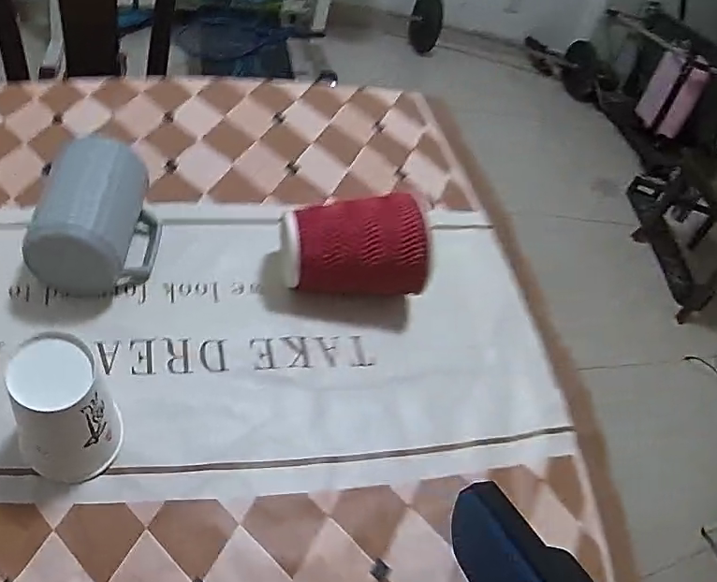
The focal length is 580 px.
<question>Looking at this photo, is the surface at (658, 477) or the surface at (407, 189) farther from where the picture was taken?</question>
<answer>The surface at (658, 477).</answer>
<question>I want the one farther from the camera, the surface at (607, 169) or the red ribbed cup.</question>
<answer>The surface at (607, 169).</answer>
<question>Find the grey mug and give the pixel.</question>
<answer>(90, 225)</answer>
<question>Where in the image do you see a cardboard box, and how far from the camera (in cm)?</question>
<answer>This image doesn't seem to have a cardboard box in it.</answer>
<question>what depth is the white paper cup at</question>
<answer>26.3cm.</answer>
